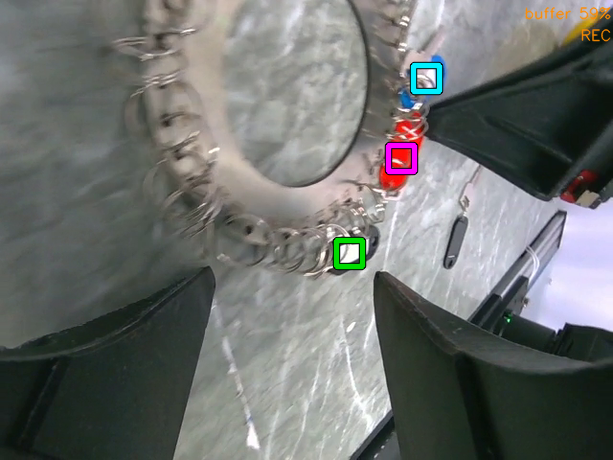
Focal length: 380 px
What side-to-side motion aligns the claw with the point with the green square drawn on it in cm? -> Right by 3.1 centimeters.
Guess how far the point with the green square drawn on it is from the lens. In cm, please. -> 22.0 centimeters.
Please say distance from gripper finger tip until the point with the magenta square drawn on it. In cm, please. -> 11.3 centimeters.
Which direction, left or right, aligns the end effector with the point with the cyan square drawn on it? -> Right.
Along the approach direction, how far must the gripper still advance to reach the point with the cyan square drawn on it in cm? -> 13.3 centimeters.
